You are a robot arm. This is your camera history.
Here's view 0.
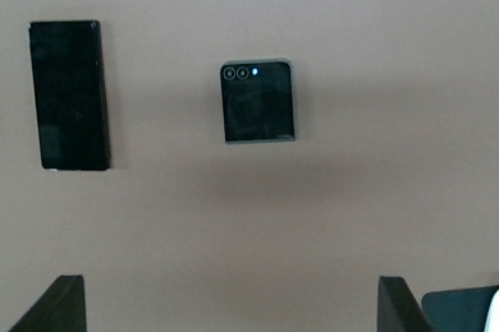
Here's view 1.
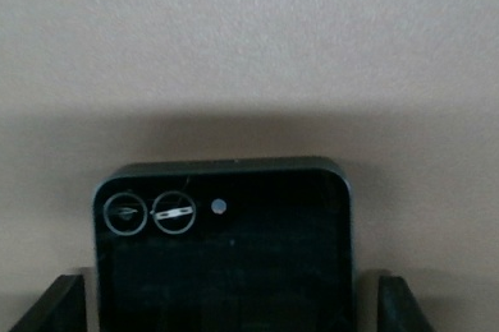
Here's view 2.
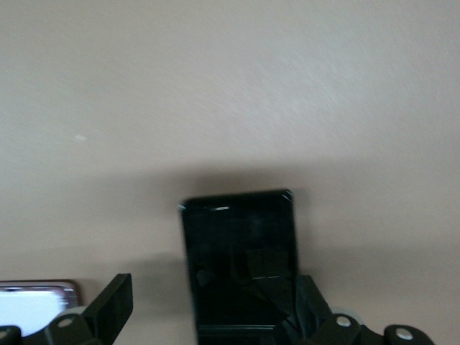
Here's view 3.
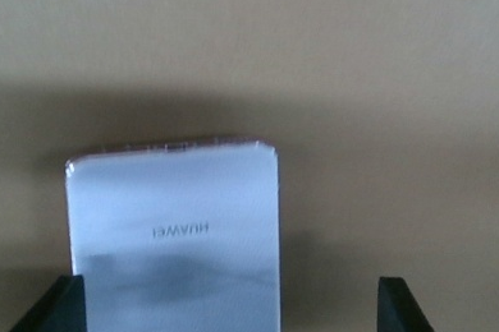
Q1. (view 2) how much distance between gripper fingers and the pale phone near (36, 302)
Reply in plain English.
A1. From the fingertips, the distance to the pale phone near (36, 302) comes to 4.9 inches.

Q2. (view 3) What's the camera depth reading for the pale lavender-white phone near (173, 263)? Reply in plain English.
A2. The z-distance from the camera to the pale lavender-white phone near (173, 263) is 6.5 inches.

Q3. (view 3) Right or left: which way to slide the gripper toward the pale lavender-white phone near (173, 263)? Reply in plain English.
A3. Horizontally, the pale lavender-white phone near (173, 263) is offset from the gripper to the left.

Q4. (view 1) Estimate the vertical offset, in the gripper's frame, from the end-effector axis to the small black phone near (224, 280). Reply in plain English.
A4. In the eye-in-hand camera, the up/down gap between the gripper's aim and the small black phone near (224, 280) is 0.6 inches up.

